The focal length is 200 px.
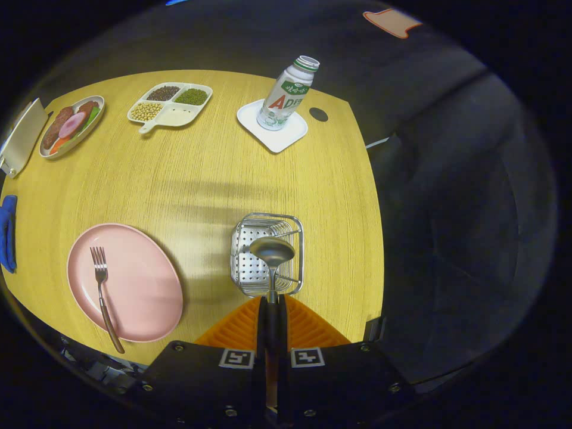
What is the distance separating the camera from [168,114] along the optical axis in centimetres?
28.8

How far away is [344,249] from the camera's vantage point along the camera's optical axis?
36.0cm

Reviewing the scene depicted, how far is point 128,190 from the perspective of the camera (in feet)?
0.78

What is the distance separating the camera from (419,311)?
42.1 cm

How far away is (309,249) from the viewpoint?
1.085ft

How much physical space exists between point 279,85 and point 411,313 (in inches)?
29.27

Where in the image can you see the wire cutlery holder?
(251, 269)

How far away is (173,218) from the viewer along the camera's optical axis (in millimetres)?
258

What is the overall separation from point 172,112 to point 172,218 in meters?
0.26

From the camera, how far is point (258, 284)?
0.27 metres

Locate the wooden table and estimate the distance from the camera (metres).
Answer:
(199,173), 0.294 metres

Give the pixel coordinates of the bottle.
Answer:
[288, 95]

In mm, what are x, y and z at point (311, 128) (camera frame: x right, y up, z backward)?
(62, 235, -422)

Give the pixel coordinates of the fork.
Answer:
(102, 292)

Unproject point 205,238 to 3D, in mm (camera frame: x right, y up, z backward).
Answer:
(-118, -40, -270)

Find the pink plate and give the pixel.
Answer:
[127, 283]

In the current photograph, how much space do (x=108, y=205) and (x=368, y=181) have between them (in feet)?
1.78

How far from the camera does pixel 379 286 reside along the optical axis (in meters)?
0.38

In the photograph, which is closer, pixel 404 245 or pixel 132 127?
pixel 132 127

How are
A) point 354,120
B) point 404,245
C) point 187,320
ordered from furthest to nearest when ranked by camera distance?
point 404,245 > point 354,120 > point 187,320

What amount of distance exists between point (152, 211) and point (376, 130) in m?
0.75

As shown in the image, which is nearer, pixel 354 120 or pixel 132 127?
pixel 132 127
